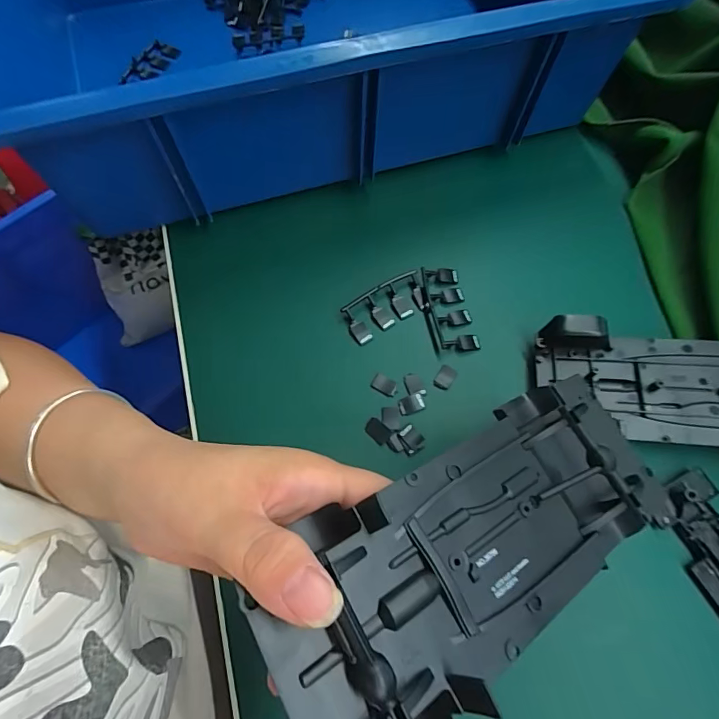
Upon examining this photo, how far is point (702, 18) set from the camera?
32.6cm

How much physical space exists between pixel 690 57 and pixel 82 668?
54.6 centimetres

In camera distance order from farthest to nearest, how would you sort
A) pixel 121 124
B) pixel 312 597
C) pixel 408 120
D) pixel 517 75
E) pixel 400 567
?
pixel 408 120 → pixel 517 75 → pixel 121 124 → pixel 400 567 → pixel 312 597

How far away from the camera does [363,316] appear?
11.96 inches

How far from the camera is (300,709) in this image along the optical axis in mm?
118

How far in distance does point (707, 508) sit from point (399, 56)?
1.036 ft

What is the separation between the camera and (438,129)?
35.9 cm

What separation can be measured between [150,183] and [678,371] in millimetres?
357

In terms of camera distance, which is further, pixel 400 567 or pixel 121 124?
pixel 121 124

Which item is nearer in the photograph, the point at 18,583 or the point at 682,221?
the point at 18,583

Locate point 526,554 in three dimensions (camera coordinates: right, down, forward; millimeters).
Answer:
(63, 73, 162)

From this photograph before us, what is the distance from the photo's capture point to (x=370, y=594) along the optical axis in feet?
0.45

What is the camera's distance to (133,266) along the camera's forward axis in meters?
1.04

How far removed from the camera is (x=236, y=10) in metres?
0.41

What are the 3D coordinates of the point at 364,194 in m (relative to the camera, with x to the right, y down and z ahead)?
(0.004, -0.131, 0.344)

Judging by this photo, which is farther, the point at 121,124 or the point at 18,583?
the point at 121,124

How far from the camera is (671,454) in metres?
0.26

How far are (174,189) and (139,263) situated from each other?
2.758 feet

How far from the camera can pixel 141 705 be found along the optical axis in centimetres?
16.9

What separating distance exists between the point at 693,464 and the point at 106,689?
31.1 centimetres

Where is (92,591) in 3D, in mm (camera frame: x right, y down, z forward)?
(-103, 90, 167)

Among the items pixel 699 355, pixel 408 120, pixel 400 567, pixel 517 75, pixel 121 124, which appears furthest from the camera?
pixel 408 120

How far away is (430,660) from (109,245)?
1.09 meters
